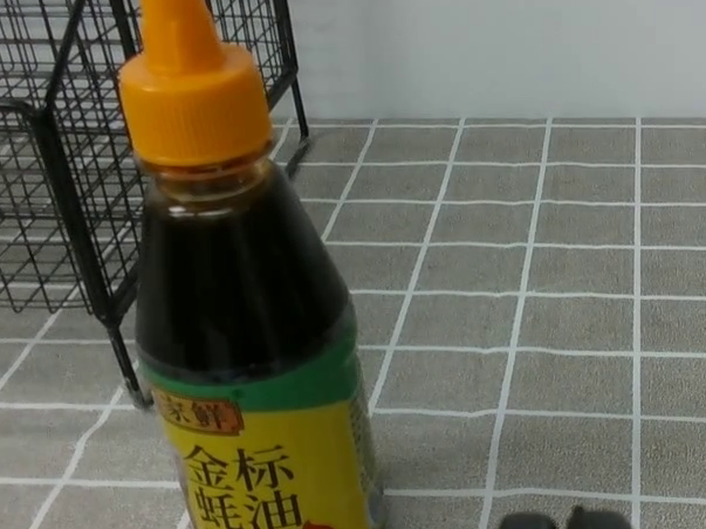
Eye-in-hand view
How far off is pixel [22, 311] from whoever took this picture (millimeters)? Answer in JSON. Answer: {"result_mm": 480}
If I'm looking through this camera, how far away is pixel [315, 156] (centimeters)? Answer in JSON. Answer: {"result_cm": 58.9}
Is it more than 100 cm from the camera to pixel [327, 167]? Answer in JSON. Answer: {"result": false}
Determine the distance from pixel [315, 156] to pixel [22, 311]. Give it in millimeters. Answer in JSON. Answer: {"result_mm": 179}
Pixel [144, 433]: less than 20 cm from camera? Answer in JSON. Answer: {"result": false}
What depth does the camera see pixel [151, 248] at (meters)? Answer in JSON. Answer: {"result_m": 0.267}
